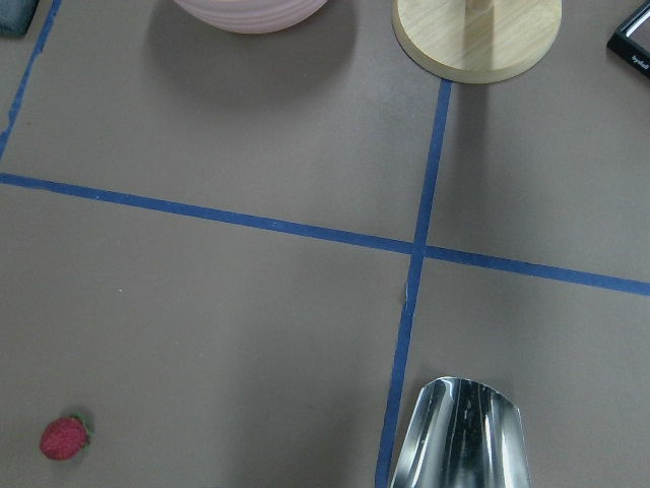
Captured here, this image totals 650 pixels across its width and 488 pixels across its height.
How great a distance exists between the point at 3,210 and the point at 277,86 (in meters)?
0.277

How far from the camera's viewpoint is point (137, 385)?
1.259 ft

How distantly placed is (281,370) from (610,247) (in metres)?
0.283

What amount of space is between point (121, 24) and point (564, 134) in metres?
0.431

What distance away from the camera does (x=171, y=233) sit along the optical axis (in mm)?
411

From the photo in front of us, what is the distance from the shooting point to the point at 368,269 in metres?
0.390

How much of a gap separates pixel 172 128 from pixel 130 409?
24.7 centimetres

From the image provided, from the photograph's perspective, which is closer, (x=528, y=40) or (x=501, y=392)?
(x=501, y=392)

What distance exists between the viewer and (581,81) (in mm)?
413

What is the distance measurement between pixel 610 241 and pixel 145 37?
0.462 meters

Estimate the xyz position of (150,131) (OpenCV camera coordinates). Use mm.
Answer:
(-163, -103, 436)

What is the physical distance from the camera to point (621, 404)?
0.351 m

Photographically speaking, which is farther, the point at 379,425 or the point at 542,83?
the point at 542,83

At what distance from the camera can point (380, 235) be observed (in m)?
0.396

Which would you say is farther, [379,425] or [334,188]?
[334,188]

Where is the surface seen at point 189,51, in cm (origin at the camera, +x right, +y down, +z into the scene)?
(-13.2, -18.4, 45.3)

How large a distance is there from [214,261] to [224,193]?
0.202ft

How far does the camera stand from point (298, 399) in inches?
14.61

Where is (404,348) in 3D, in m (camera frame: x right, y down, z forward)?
(0.062, 0.084, 0.373)

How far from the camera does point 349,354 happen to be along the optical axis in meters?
0.376

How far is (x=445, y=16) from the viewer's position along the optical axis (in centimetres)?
42.6
